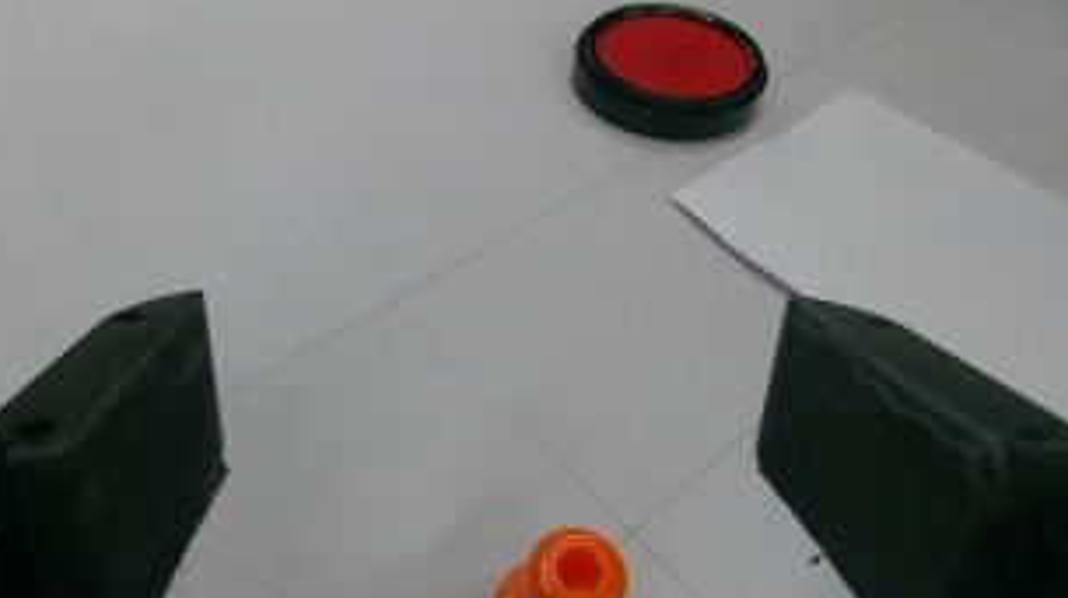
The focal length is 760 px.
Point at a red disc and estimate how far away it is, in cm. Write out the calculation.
Location: (667, 54)
Endpoints: (596, 41), (751, 72)
Apparent span = sqrt((751 - 596)^2 + (72 - 41)^2) = 158 px
Physical span ≈ 5.6 cm
Depth = focal length * physical span / apparent span = 760 * 5.6 / 158 = 26.9 cm
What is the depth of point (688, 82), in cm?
26.4
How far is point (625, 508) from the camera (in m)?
0.180
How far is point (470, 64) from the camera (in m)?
0.285
